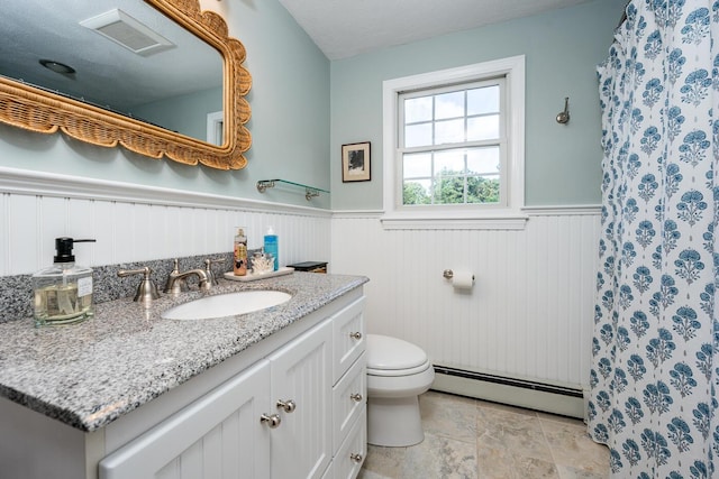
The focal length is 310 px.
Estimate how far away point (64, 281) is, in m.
0.697
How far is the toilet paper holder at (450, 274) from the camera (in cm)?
191.9
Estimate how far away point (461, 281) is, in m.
1.850
